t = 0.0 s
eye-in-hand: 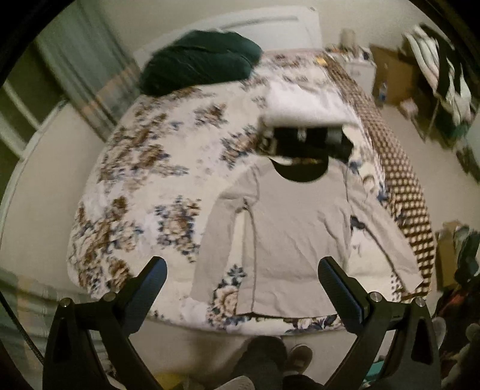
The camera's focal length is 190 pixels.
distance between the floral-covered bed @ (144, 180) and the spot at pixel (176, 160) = 17.6 cm
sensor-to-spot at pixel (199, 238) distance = 56.4 cm
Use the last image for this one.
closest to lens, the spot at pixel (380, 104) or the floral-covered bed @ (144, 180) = The floral-covered bed @ (144, 180)
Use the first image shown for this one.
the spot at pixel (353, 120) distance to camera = 46.2 cm
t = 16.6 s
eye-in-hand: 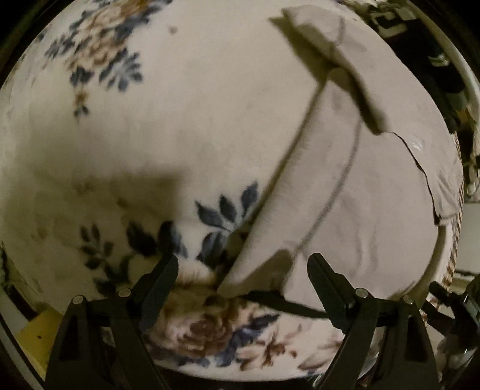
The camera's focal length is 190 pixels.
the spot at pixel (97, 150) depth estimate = 7.5 cm
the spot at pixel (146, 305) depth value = 6.1 cm
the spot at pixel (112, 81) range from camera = 6.7 cm
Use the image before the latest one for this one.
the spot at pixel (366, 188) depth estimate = 48.8 cm
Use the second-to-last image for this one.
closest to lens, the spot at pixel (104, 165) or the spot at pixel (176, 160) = The spot at pixel (176, 160)
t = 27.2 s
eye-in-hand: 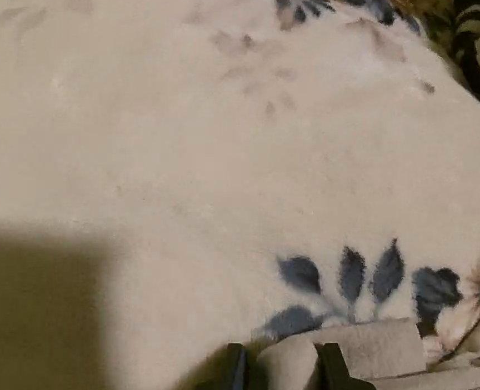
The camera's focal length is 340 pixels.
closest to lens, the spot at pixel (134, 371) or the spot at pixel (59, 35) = The spot at pixel (134, 371)
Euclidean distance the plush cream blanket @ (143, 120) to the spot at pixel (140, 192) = 2.7 cm
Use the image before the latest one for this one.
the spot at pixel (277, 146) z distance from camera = 10.4 cm
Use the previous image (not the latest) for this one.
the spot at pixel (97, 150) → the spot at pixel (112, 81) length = 4.2 cm
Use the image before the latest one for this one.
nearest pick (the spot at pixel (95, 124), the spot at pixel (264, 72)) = The spot at pixel (95, 124)
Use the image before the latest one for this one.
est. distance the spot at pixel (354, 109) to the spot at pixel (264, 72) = 7.4 cm
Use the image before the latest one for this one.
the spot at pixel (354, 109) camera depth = 10.6 cm
